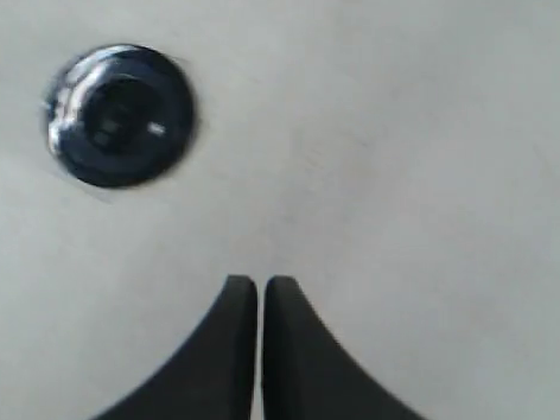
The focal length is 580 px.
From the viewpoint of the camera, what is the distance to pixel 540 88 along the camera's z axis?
30.1 cm

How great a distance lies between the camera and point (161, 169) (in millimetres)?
255

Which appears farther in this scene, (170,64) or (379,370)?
(379,370)

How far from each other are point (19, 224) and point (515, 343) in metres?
0.250

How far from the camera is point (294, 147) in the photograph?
279mm

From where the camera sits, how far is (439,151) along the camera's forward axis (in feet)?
0.965

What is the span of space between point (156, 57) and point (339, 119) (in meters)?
0.092

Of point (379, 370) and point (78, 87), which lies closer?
point (78, 87)

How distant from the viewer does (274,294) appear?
10.9 centimetres

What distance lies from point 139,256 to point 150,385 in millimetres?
201

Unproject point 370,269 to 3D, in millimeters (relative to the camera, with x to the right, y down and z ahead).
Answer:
(45, 29, 295)

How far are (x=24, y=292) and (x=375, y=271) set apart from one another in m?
0.165

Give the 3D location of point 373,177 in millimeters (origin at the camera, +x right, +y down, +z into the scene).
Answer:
(45, -16, 289)

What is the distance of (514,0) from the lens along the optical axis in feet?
0.958

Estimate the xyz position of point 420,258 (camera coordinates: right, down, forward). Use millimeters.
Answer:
(70, 24, 299)

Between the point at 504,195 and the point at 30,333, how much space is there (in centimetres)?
23.8

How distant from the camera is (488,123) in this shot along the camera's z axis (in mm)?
298

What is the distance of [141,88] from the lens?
0.794 feet

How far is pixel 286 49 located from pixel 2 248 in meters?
0.158

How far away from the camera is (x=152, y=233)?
27.1 centimetres

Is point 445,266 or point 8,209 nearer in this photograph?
point 8,209
